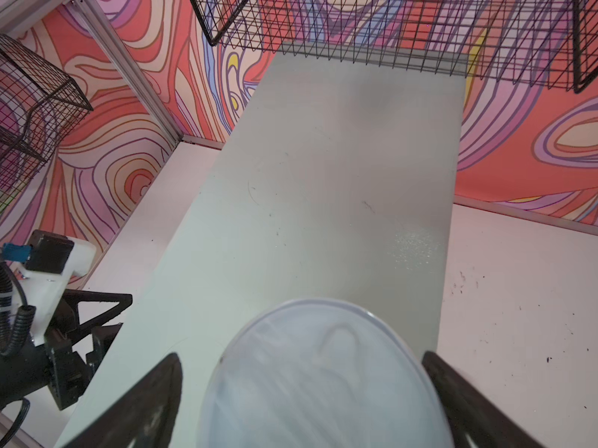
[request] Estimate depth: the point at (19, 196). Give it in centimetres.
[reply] 51 cm
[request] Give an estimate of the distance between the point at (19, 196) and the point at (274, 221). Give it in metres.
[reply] 0.64 m
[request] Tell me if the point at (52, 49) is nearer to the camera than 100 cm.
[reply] Yes
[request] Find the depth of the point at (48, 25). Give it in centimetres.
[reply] 49 cm
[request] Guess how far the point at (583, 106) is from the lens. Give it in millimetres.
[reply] 378 mm
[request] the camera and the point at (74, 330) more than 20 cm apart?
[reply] Yes
